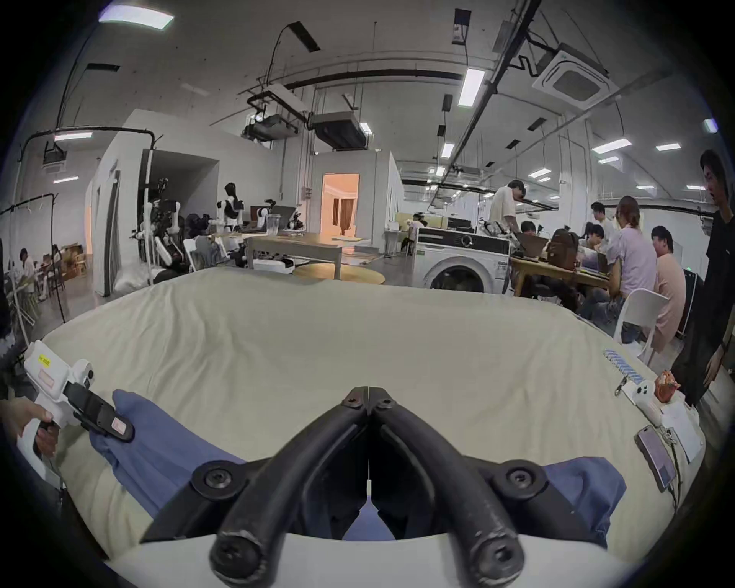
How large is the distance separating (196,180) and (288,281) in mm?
5309

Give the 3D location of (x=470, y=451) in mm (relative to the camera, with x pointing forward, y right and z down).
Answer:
(209, 130, 199)

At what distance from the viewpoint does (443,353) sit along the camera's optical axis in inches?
17.27

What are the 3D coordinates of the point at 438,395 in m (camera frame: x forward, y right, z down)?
(0.316, 0.114, 0.163)

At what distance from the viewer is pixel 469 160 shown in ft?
22.017

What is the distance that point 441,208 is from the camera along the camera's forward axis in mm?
7117

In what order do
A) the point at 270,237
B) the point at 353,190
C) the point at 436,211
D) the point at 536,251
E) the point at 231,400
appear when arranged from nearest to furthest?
the point at 231,400, the point at 270,237, the point at 536,251, the point at 353,190, the point at 436,211

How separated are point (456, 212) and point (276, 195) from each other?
6.013 m

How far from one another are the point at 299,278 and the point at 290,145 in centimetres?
607.9

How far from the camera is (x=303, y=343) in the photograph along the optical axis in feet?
1.454

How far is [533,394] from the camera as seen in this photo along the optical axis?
11.52 inches

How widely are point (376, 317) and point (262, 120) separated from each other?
5905 mm

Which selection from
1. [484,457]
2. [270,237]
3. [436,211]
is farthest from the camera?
[436,211]

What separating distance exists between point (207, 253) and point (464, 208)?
7.756m

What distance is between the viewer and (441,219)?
6.691m

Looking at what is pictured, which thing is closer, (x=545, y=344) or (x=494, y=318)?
(x=545, y=344)

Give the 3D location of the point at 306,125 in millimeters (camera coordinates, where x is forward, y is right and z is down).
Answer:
(4539, -1620, -4499)

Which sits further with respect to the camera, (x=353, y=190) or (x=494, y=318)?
(x=353, y=190)

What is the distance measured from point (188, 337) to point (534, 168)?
9322 millimetres

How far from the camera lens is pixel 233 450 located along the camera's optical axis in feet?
0.601

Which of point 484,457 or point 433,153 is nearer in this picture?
point 484,457

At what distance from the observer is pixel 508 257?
44.50 inches

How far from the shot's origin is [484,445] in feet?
0.707
